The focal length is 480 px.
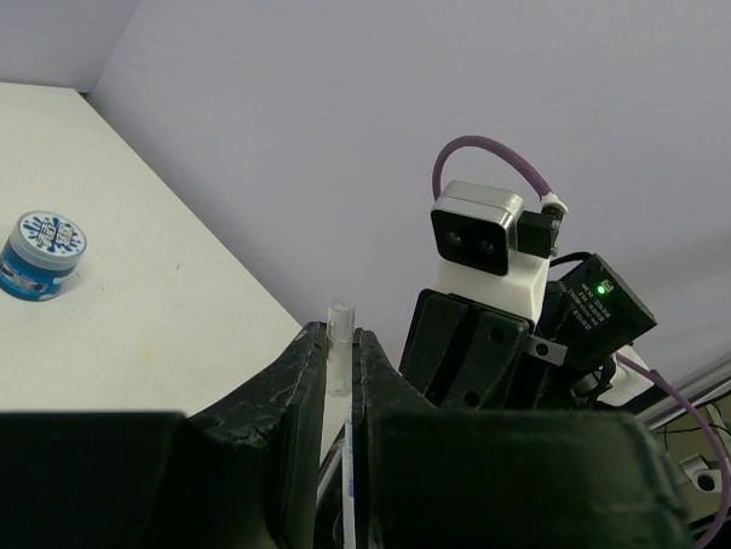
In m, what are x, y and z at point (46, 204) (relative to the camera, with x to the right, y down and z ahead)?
(-0.395, -0.087, 0.579)

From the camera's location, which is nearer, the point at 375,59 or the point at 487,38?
the point at 487,38

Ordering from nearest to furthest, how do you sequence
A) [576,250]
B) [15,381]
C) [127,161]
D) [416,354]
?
[416,354] < [15,381] < [576,250] < [127,161]

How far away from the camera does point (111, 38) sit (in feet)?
2.54

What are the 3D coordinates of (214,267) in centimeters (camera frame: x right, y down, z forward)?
(-23.4, -1.1, 73.6)

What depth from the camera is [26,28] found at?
64.6 centimetres

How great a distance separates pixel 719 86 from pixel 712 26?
7.0cm

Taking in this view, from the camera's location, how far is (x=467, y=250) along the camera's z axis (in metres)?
0.25

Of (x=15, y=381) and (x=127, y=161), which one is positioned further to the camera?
(x=127, y=161)

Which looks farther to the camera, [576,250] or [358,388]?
[576,250]

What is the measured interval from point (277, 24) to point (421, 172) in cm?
31.0

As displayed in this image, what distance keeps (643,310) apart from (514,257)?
92 mm

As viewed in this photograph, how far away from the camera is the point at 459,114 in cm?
68.1

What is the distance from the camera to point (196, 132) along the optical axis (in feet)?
2.62

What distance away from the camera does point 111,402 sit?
0.47 meters

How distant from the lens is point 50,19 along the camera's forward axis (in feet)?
2.17

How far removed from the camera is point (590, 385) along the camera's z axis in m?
0.34

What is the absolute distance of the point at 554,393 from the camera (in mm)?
332

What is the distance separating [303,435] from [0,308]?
0.51 metres

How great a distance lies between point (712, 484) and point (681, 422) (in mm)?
99

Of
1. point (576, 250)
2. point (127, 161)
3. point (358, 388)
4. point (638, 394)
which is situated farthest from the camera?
point (127, 161)

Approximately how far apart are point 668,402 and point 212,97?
2.751ft

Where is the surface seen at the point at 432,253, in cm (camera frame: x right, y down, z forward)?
(10.5, -3.2, 74.7)
